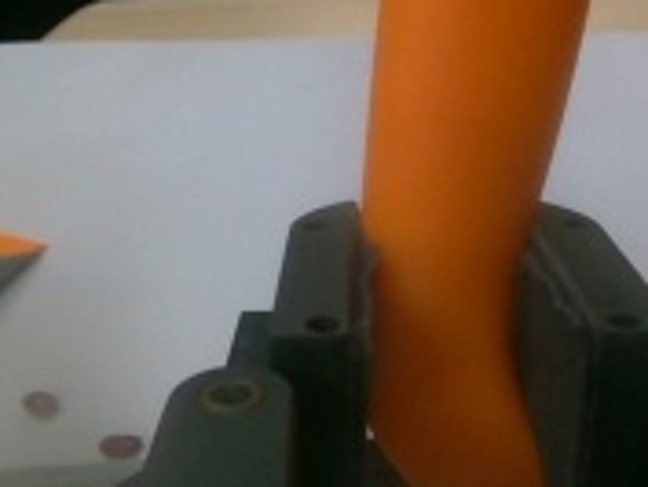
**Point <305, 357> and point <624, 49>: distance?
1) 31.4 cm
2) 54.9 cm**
1) 31.4 cm

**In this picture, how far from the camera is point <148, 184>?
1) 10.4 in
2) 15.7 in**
2) 15.7 in

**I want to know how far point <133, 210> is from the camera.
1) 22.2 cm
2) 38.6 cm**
2) 38.6 cm

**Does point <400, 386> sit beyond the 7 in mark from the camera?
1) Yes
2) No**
2) No

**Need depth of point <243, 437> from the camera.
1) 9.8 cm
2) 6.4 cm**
2) 6.4 cm

